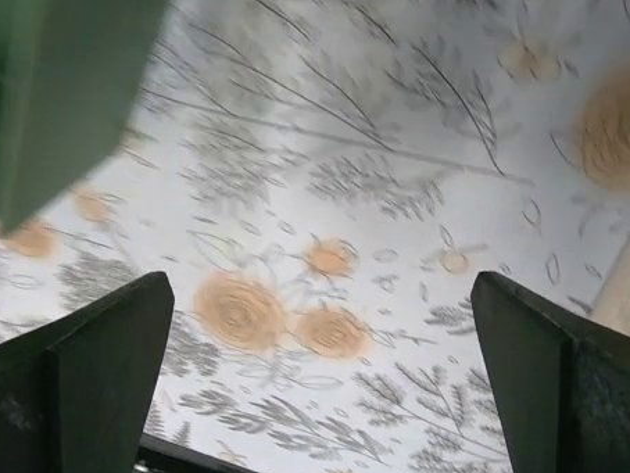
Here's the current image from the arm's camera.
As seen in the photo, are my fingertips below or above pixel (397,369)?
Above.
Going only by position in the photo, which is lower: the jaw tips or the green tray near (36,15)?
The jaw tips.
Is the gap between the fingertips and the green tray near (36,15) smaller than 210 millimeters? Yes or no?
Yes.
